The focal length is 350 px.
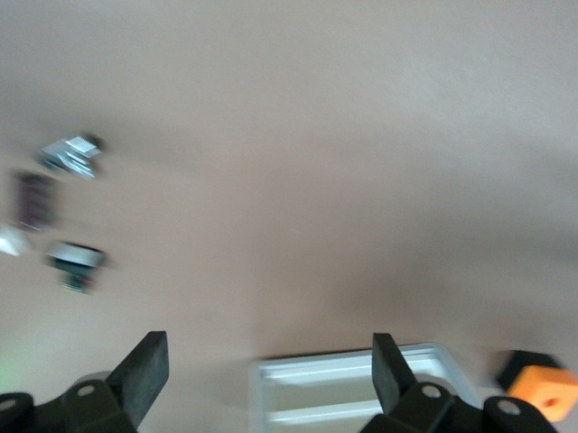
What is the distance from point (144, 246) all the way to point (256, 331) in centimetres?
19.9

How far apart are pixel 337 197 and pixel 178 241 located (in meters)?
0.204

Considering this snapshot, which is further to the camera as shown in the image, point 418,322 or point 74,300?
point 418,322

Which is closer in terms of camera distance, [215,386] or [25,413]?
[25,413]

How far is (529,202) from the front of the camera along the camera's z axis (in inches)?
17.71

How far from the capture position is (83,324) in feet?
1.569

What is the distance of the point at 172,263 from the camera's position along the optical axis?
44.9cm

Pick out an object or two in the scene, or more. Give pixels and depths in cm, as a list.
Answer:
- cabinet (352, 392): 52.8 cm

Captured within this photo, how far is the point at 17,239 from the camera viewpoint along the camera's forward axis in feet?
1.347

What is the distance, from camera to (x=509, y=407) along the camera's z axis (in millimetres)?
96

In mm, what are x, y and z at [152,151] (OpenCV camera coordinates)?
(-154, -77, 385)

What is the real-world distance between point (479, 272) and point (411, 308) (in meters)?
0.107

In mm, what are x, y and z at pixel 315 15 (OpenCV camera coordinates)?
(23, -202, 342)

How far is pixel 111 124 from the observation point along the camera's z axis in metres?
0.370

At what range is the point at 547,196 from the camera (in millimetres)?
448

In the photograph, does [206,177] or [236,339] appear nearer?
[206,177]

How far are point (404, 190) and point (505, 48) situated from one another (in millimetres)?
182

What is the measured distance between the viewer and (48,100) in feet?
1.167
